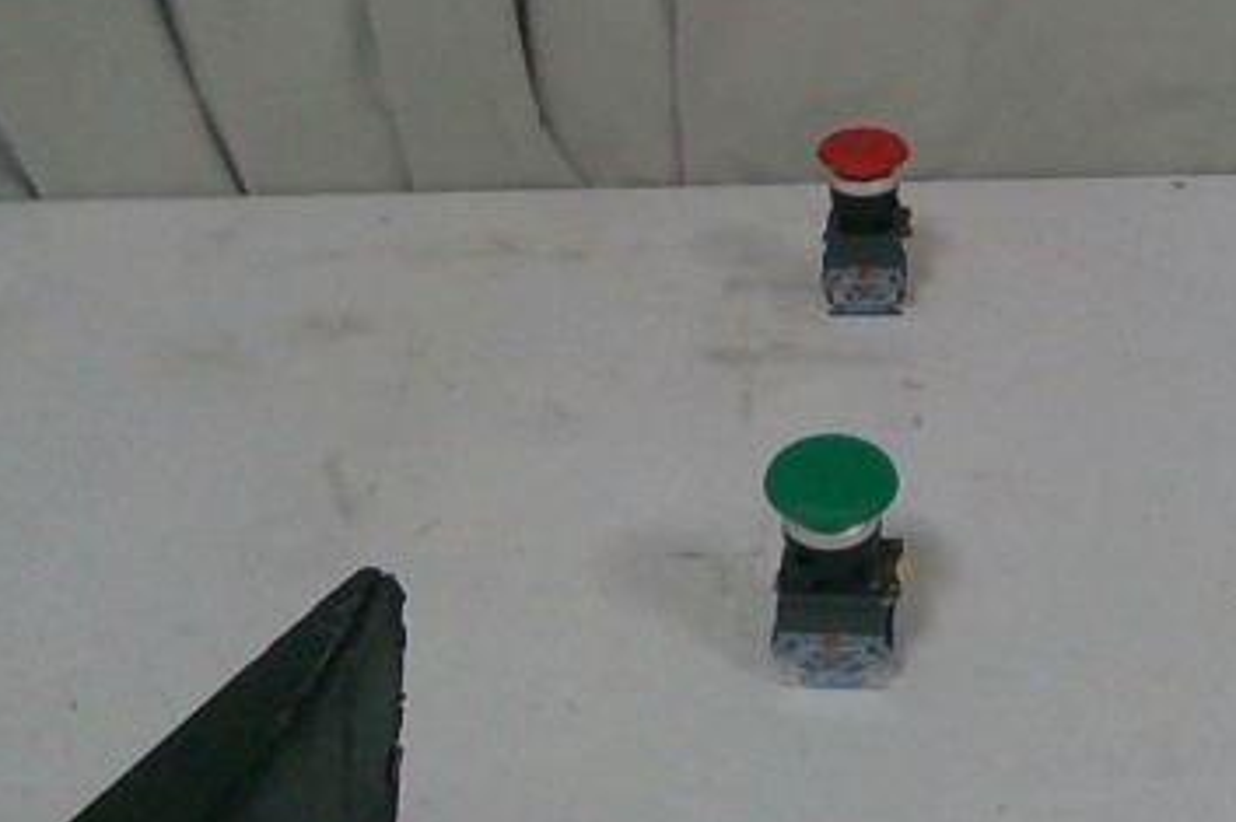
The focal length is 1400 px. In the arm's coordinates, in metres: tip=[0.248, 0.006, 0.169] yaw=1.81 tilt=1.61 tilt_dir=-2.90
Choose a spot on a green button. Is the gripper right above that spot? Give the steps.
Green button: at (831, 480)
Spot straight below the gripper: below the image
Error right in the image ≈ -0.008 m
Error up in the image ≈ 0.242 m
Image right, in the arm's axes = (cos(yaw), sin(yaw)) = (cos(1.81), sin(1.81)) = (-0.237, 0.972)
Image up, in the arm's axes = (-sin(yaw), cos(yaw)) = (-0.972, -0.237)
Move = error right × image right + error up × image up = -0.008 × (-0.237, 0.972) + 0.242 × (-0.972, -0.237) = (-0.233, -0.065) m
New position = tip + move = (0.248, 0.006) + (-0.233, -0.065) = (0.015, -0.059) m
Length of the move = √((-0.233)² + (-0.065)²) = 0.242 m
Lined up (within 0.02 m)? 0.242 ≥ 0.02, so no
